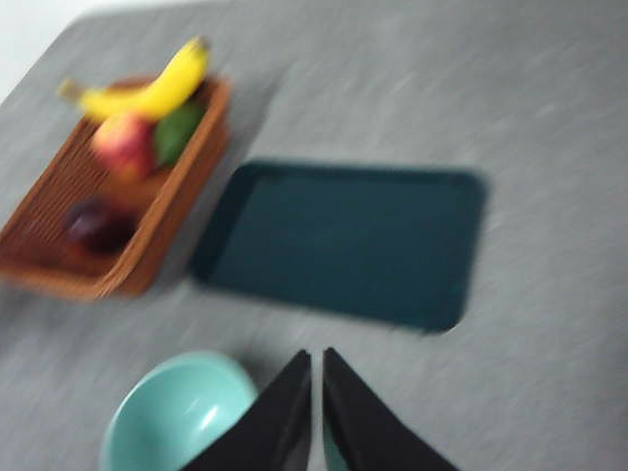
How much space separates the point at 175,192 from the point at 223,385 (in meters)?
0.20

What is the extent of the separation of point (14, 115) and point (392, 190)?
0.66 m

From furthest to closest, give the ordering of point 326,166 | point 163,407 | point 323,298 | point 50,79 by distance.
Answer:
point 50,79, point 326,166, point 323,298, point 163,407

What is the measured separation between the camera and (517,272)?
1.285 feet

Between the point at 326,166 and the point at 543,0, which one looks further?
the point at 543,0

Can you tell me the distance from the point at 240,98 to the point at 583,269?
1.439 feet

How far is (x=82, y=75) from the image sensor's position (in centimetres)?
80.1

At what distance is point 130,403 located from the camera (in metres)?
0.37

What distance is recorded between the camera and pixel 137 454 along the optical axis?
0.36 m

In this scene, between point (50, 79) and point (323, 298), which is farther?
point (50, 79)

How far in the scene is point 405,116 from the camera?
52.4 cm

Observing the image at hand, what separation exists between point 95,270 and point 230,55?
349 millimetres

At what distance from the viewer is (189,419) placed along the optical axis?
394mm

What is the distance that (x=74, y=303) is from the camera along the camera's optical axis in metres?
0.53

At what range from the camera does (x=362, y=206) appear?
1.549ft

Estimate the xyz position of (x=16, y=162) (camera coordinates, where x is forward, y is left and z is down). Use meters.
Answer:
(0.720, 0.425, -0.104)

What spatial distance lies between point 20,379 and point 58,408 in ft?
0.21

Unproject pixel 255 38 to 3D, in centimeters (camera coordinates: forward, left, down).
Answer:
(70.1, 8.1, -27.4)

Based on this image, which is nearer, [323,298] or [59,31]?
[323,298]

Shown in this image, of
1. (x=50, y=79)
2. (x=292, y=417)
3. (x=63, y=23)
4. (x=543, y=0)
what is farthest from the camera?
(x=63, y=23)

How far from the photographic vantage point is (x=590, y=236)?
39.0 centimetres

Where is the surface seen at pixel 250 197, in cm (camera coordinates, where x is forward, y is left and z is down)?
(52.7, 6.7, -4.0)

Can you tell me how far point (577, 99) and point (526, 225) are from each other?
5.80 inches
